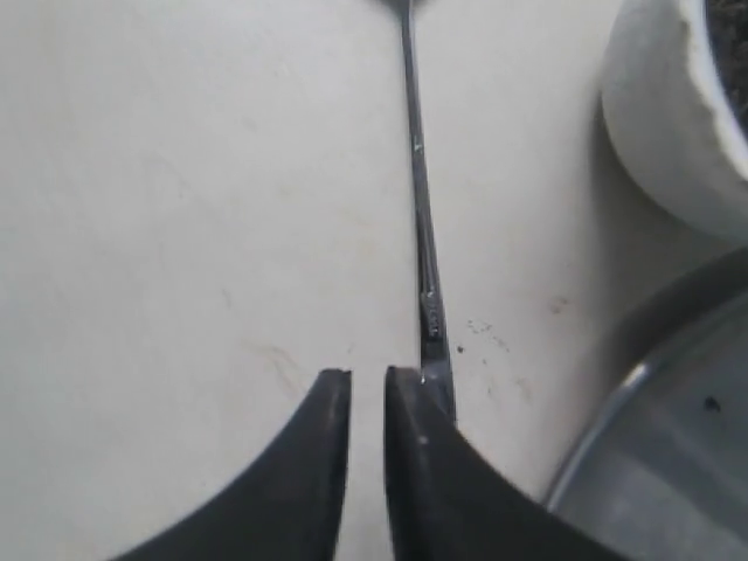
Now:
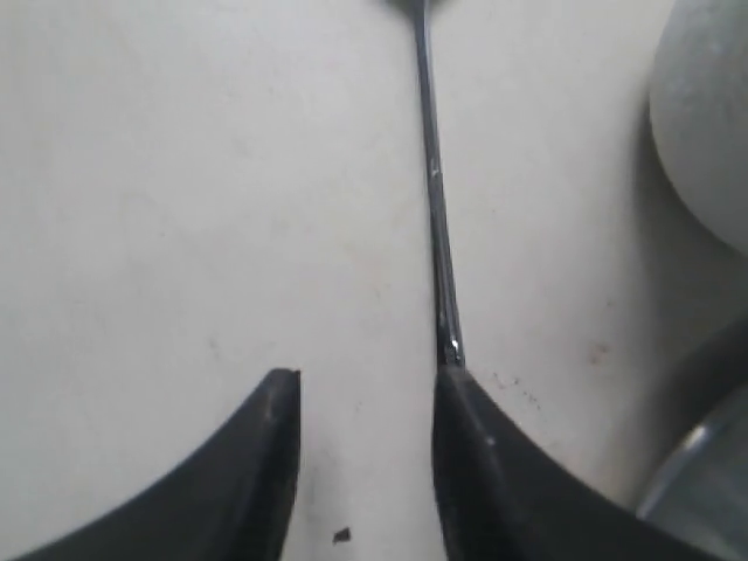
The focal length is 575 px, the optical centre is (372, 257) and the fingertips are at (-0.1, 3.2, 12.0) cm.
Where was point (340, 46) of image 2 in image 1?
[336, 37]
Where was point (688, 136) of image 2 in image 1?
[628, 116]
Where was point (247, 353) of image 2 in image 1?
[255, 302]
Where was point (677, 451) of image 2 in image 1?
[620, 387]
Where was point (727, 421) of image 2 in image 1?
[666, 358]
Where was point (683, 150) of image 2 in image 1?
[627, 127]
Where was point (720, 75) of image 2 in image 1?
[650, 65]
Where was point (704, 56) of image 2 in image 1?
[637, 49]
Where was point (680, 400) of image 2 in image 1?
[630, 341]
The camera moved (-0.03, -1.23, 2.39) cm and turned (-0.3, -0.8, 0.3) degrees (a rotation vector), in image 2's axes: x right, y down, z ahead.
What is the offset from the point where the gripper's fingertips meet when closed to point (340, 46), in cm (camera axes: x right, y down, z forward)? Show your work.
Match in image 1: (336, 37)
Lens distortion: small
With the camera's turn undone = (336, 37) rotated by (0.3, 0.8, -0.3) degrees = (343, 34)
Disparity in y = 34 - 46 = -12 px
Pixels from centre = 34 - 257 = -223 px
Depth = (focal length · move down - pixels from centre · move ahead) / disparity = (575 · (-1.23) - (-223) · 2.39) / (-12) = (-707.25 - (-532.97)) / (-12) = -174.28 / (-12) = 14.5 cm
Right of the camera = (x - centre x) · depth / focal length = (340 - 372) · 14.5 / 575 = -0.8 cm
Down from the camera = (y - centre y) · depth / focal length = (46 - 257) · 14.5 / 575 = -5.3 cm
From the fingertips = (right, down, depth) - fingertips = (-0.8, -5.3, 14.5) - (-0.1, 3.2, 12.0) = (-0.7, -8.5, 2.5) cm
If I closed now, would that point be between the fingertips? no
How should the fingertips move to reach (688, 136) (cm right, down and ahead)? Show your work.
Match in image 1: (628, 116)
Lens distortion: small
With the camera's turn undone = (628, 116) rotated by (0.3, 0.8, -0.3) degrees = (637, 111)
Disparity in x = 637 - 688 = -51 px
Pixels from centre = 637 - 372 = 265 px
Depth = (focal length · move right - pixels from centre · move ahead) / disparity = (575 · (-0.03) - 265 · 2.39) / (-51) = (-17.25 - 633.35) / (-51) = -650.6 / (-51) = 12.8 cm
Right of the camera = (x - centre x) · depth / focal length = (688 - 372) · 12.8 / 575 = 7.0 cm
Down from the camera = (y - centre y) · depth / focal length = (136 - 257) · 12.8 / 575 = -2.7 cm
From the fingertips = (right, down, depth) - fingertips = (7.0, -2.7, 12.8) - (-0.1, 3.2, 12.0) = (7.1, -5.9, 0.8) cm
If I closed now, would that point be between the fingertips? no
